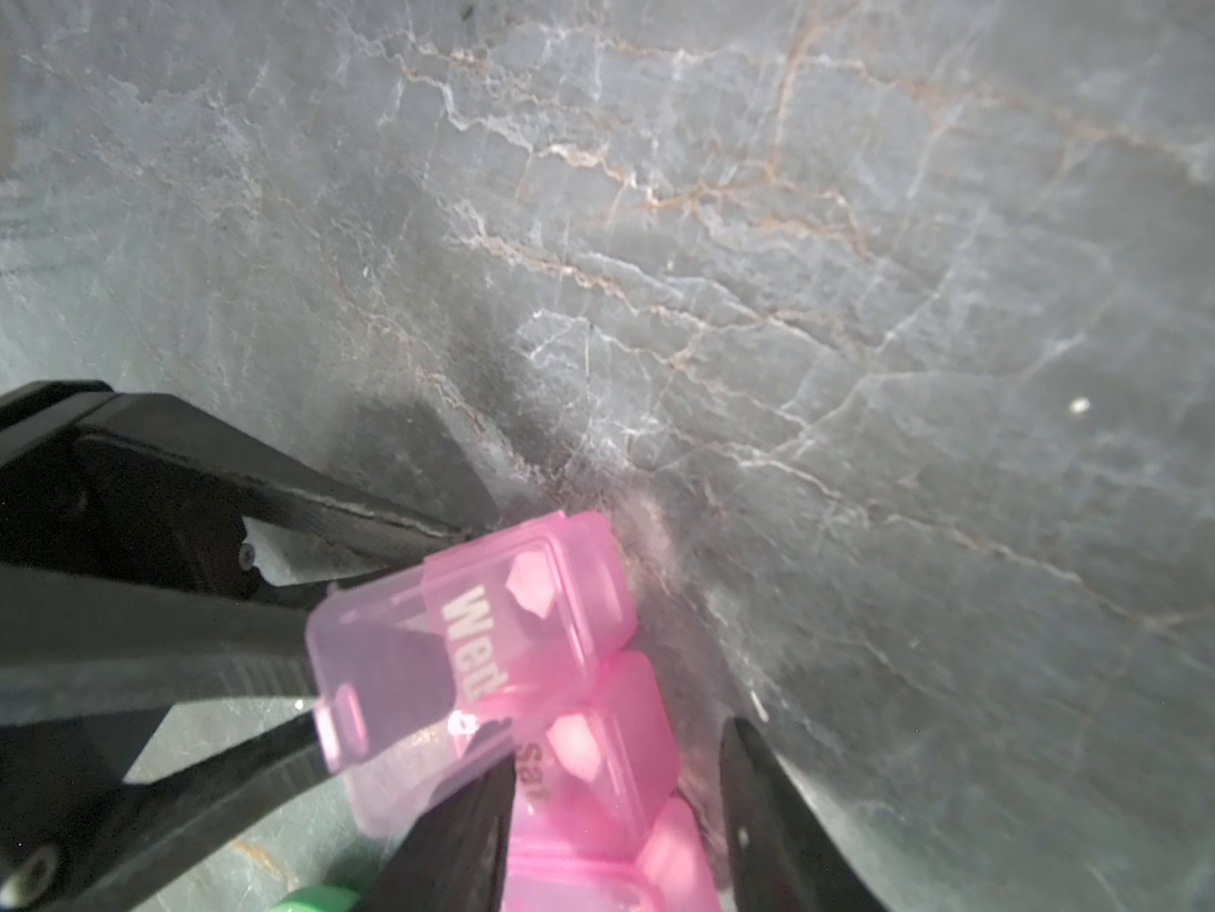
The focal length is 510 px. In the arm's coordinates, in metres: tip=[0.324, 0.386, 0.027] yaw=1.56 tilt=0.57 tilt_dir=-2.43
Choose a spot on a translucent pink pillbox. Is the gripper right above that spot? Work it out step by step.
Translucent pink pillbox: at (456, 650)
Going straight down, the gripper lands at: (619, 745)
Error right in the picture ≈ -0.020 m
Error up in the picture ≈ 0.021 m
Picture right, in the arm's axes = (cos(yaw), sin(yaw)) = (cos(1.56), sin(1.56)) = (0.011, 1.000)
Picture up, in the arm's axes = (-sin(yaw), cos(yaw)) = (-1.000, 0.011)
Move = error right × picture right + error up × picture up = -0.020 × (0.011, 1.000) + 0.021 × (-1.000, 0.011) = (-0.021, -0.020) m
New position = tip + move = (0.324, 0.386) + (-0.021, -0.020) = (0.303, 0.366) m
Distance to move = √((-0.021)² + (-0.020)²) = 0.029 m
Lined up (within 0.02 m)? 0.029 ≥ 0.02, so no
